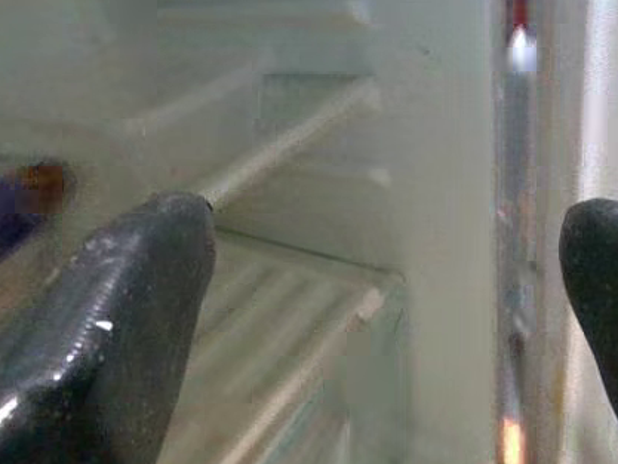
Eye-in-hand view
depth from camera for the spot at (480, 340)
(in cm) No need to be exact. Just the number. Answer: 50
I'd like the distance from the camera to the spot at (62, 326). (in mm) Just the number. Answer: 64
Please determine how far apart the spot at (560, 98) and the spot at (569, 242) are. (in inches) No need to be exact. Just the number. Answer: 12
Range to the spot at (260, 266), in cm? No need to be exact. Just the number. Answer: 50
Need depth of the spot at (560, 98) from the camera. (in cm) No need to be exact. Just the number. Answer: 36
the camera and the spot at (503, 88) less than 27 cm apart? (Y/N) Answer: N
